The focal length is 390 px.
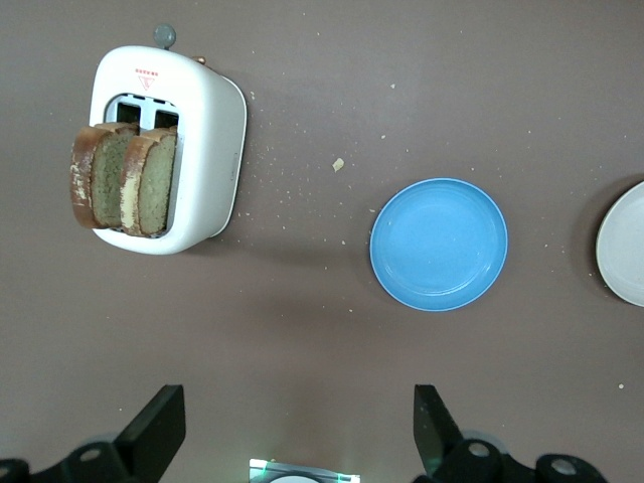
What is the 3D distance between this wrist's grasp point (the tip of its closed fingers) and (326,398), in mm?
528

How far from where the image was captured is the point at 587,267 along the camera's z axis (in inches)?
23.03

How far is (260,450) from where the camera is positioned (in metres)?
0.684

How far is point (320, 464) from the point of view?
68.4 cm

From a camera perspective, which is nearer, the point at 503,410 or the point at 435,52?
the point at 435,52

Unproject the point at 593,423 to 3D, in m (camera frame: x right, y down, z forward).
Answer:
(0.444, 0.294, 0.641)

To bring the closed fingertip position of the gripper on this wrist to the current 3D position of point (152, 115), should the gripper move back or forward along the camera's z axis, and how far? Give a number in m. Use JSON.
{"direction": "forward", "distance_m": 0.249}

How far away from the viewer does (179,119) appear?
41.3 centimetres

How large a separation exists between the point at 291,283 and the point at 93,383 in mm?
398

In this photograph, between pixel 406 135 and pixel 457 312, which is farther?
pixel 457 312

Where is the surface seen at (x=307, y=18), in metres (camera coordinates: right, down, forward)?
(-0.024, -0.310, 0.528)

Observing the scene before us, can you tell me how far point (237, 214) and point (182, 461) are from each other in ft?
1.525

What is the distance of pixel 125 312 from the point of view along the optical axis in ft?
2.092

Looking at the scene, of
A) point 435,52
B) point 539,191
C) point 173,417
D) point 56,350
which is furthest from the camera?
point 56,350

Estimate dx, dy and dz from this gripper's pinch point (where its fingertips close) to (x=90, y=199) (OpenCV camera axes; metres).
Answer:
(-0.209, -0.105, 0.197)

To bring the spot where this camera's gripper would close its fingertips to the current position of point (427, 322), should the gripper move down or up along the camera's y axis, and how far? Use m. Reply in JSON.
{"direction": "down", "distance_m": 0.059}

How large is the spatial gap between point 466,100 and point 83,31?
54.8 cm

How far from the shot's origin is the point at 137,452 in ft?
0.375

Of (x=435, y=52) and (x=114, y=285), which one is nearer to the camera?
(x=435, y=52)

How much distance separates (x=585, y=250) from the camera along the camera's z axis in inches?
22.81

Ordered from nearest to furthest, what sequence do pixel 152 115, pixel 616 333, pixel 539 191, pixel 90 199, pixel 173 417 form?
pixel 173 417 < pixel 90 199 < pixel 152 115 < pixel 539 191 < pixel 616 333

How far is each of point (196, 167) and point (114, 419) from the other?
0.527m

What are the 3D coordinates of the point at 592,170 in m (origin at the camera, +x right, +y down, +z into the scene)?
(0.383, -0.108, 0.554)

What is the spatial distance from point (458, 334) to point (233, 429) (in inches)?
16.38

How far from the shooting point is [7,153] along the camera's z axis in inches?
23.17

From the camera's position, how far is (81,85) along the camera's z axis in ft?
1.842

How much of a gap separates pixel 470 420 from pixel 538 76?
540 millimetres
